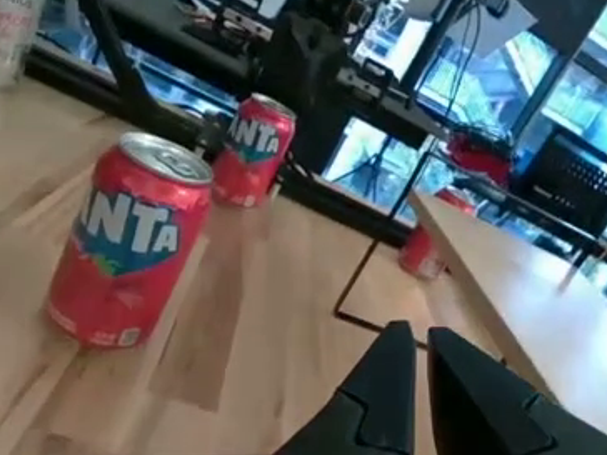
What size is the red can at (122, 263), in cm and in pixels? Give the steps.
Real span ~ 13.0 cm
Edges: (92, 344), (169, 142)
Span in pixels = sqrt((169 - 92)**2 + (344 - 142)**2) = 216 px
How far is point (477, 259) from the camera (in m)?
0.372
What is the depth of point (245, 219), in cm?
60.8
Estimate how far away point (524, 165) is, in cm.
194.7
